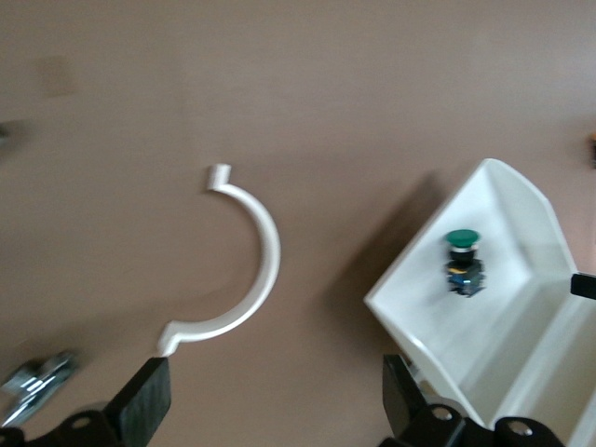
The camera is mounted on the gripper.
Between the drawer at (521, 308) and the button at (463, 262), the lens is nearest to the button.
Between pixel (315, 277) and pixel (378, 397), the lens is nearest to pixel (315, 277).
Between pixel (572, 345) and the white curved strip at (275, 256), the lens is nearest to the white curved strip at (275, 256).
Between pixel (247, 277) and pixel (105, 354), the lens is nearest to pixel (105, 354).
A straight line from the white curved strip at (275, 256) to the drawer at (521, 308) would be 399 millimeters long.
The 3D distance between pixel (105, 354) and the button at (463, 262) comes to 413 millimeters.
